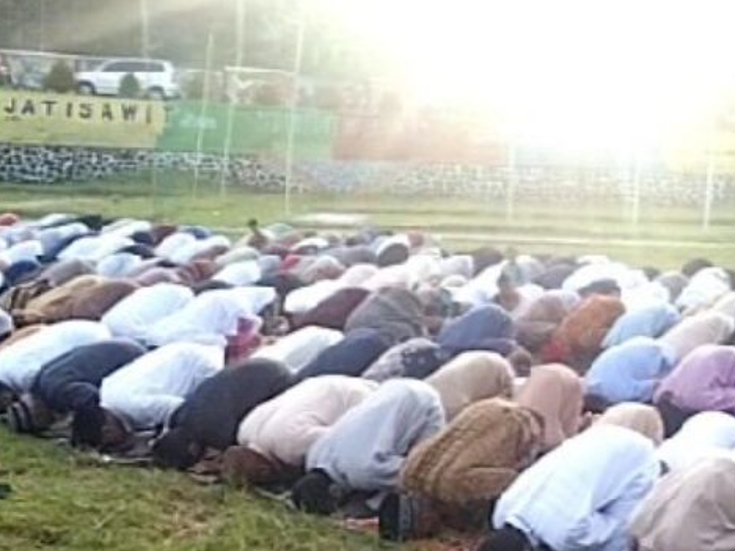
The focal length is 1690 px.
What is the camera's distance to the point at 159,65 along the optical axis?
113 feet

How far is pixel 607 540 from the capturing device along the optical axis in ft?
21.0

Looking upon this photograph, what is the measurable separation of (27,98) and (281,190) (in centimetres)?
444

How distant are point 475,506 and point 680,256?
13534mm

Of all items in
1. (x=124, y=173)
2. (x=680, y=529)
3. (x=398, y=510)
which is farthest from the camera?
(x=124, y=173)

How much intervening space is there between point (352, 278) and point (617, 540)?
20.9ft

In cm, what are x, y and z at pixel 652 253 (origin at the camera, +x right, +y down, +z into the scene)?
(341, -26, 2037)

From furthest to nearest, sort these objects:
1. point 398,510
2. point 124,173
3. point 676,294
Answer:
point 124,173 → point 676,294 → point 398,510

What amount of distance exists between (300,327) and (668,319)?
8.17 ft

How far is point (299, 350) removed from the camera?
31.4 ft

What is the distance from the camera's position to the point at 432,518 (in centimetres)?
703

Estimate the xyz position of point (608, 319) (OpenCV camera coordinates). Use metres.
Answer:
(1.56, 0.28, 11.01)

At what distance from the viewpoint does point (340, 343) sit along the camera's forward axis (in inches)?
364

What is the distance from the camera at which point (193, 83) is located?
34319 millimetres

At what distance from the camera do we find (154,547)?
676 centimetres

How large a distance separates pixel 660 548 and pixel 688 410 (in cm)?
277

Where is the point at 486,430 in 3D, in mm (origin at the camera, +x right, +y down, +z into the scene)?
(495, 650, 7083)

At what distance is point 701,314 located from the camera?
10422mm

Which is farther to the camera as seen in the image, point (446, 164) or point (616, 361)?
point (446, 164)

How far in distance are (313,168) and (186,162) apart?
217cm

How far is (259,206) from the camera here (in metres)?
25.9

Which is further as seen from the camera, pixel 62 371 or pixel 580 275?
pixel 580 275
